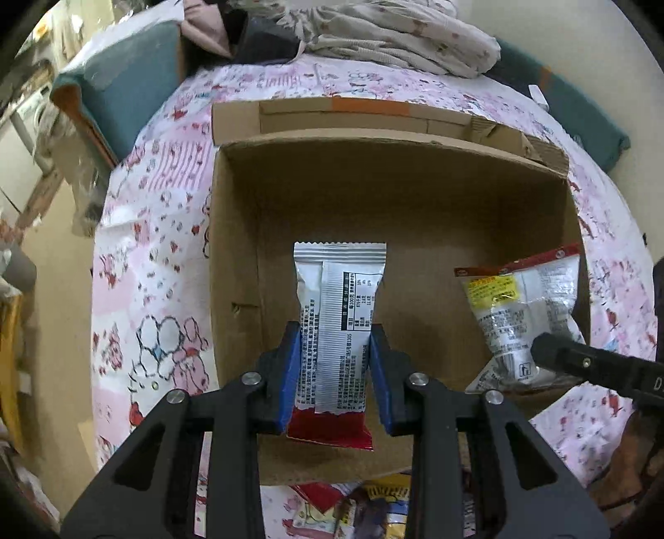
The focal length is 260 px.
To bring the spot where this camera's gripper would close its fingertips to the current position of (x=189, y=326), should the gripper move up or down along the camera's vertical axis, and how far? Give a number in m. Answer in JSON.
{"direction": "down", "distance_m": 0.023}

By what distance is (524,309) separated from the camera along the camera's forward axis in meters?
0.120

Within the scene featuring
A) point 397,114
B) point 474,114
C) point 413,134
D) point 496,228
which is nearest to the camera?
point 413,134

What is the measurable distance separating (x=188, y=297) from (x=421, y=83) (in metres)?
0.721

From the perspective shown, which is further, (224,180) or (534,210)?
(534,210)

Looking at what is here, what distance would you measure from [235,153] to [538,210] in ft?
0.865

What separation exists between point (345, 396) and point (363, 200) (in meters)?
0.145

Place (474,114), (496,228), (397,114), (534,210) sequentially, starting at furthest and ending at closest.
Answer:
(474,114), (397,114), (496,228), (534,210)

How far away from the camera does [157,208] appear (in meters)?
0.265

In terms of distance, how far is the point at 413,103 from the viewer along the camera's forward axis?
26.4cm

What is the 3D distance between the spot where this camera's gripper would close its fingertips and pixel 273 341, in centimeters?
8.5

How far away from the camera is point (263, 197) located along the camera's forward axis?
0.573 ft

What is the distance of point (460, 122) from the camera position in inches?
10.90

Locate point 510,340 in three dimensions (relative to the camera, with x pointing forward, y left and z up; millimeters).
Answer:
(119, -104, -44)

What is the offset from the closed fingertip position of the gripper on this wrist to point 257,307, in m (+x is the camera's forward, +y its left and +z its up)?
(0.063, 0.059, 0.002)

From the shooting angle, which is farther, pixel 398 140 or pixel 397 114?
pixel 397 114

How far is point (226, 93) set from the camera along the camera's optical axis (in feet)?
1.286

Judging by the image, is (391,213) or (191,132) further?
(191,132)

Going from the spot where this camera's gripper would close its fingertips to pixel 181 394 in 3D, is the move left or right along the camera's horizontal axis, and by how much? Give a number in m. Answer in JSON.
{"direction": "left", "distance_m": 0.050}

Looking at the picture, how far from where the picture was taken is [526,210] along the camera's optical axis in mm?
205

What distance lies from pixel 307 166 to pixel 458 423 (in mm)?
146

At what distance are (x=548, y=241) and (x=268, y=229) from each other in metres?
0.264

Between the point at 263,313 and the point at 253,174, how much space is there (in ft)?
0.363

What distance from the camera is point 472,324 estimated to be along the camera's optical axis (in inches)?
8.53

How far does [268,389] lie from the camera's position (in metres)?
0.075

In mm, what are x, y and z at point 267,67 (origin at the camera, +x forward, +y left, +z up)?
(525, 182, 542)

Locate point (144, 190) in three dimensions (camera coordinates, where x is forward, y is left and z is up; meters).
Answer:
(0.272, 0.263, 0.105)
